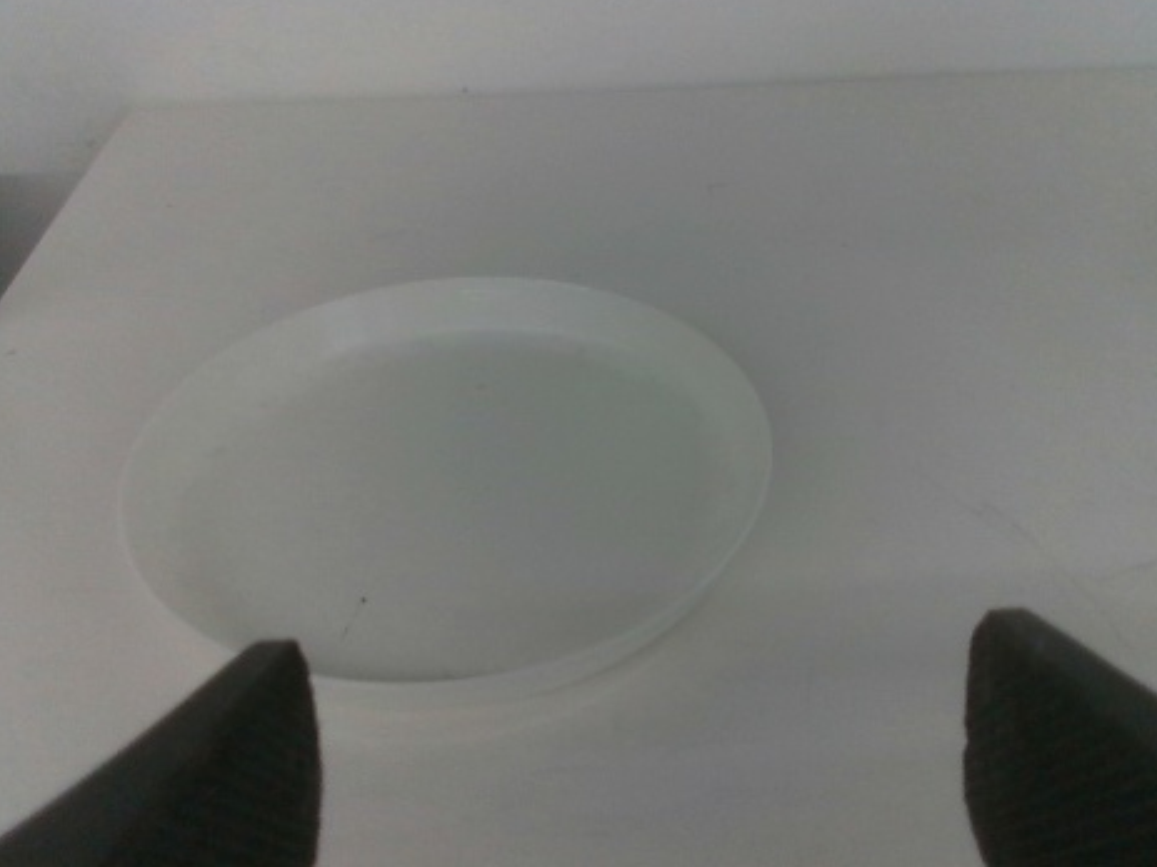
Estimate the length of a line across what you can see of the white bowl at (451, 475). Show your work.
Real size ≈ 18.3 cm
Edge pixels: (123, 492), (763, 492)
Apparent size = 763 - 123 = 640 px
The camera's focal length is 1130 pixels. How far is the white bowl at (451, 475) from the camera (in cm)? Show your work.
Distance = focal length · real size / apparent size = 1130 · 18.3 / 640 = 32.3 cm
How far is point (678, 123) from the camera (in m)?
0.576
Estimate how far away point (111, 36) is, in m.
0.572
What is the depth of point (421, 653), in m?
0.291
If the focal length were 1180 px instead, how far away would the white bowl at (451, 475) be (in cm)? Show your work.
Distance = focal length · real size / apparent size = 1180 · 18.3 / 640 = 33.7 cm
